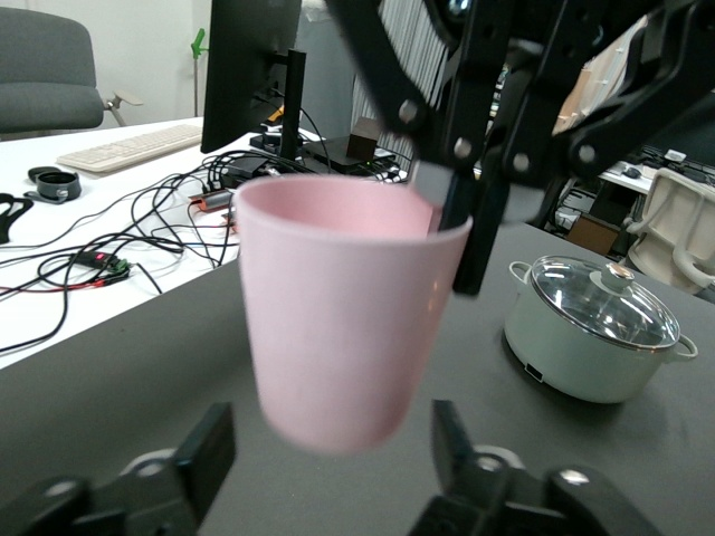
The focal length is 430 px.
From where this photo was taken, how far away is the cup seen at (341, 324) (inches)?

5.3

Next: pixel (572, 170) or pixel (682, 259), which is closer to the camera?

pixel (572, 170)

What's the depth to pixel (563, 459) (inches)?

23.1

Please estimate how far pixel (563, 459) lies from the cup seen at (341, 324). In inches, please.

23.0

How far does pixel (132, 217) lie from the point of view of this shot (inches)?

33.8

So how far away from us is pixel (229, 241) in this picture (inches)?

33.7

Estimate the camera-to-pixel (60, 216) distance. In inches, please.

32.1

